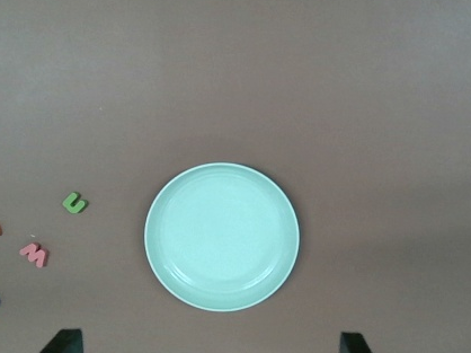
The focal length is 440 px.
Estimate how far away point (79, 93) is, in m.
0.56
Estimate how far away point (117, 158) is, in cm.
56.9
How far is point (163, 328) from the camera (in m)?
0.61
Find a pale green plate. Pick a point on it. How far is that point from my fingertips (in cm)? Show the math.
Where the fingertips would meet: pixel (215, 342), depth ≈ 16.4 cm
Pale green plate: pixel (221, 238), depth ≈ 58.0 cm
Ahead = object depth - fingertip depth = 58.0 - 16.4 = 41.6 cm
Right of the fingertips ≈ -1.9 cm
Down from the fingertips ≈ 1.3 cm
Total distance = sqrt(ahead^2 + right^2 + down^2) = sqrt(41.6^2 + (-1.9)^2 + 1.3^2) = 41.7 cm
